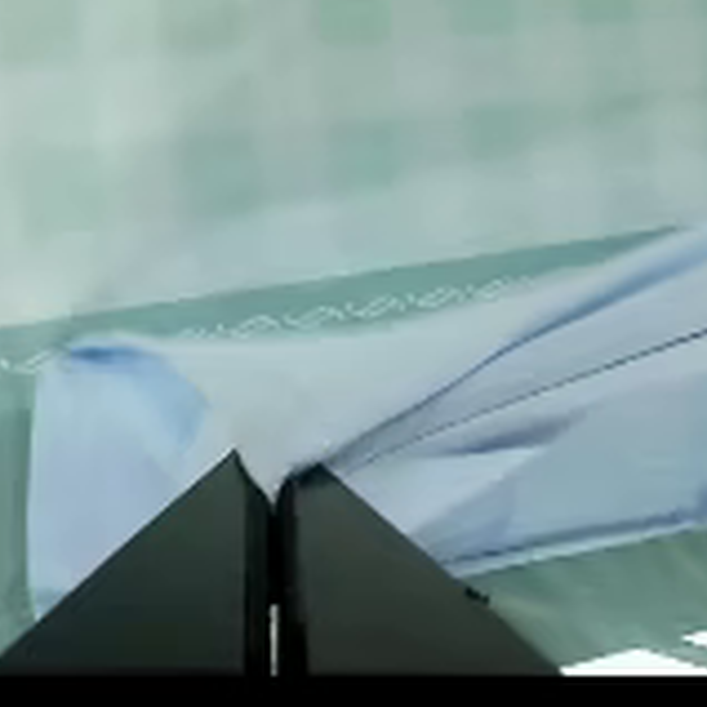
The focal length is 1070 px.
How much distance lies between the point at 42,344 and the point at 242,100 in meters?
0.150

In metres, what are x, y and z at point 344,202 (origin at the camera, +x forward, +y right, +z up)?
(0.528, -0.004, 0.075)

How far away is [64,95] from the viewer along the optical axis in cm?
47.4

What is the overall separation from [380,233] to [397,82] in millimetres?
77

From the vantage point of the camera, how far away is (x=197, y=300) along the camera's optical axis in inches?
19.75

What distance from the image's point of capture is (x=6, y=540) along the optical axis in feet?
1.549

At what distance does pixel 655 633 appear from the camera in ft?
2.011

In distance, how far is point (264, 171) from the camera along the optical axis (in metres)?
0.511

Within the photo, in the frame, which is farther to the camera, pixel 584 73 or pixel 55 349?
pixel 584 73

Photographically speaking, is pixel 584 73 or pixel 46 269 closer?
pixel 46 269

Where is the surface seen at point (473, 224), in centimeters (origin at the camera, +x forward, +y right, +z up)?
(55.5, 6.2, 6.7)

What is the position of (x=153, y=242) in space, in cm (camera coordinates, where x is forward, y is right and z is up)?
(49.2, -9.3, 5.2)

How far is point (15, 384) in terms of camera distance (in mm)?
471

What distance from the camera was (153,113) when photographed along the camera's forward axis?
49.0cm

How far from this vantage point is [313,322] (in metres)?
0.525

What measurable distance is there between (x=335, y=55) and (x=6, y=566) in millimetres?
288

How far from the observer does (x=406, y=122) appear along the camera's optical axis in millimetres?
538

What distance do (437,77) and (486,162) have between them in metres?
0.050

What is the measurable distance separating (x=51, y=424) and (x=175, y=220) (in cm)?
11.1

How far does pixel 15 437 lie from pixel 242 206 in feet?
0.494
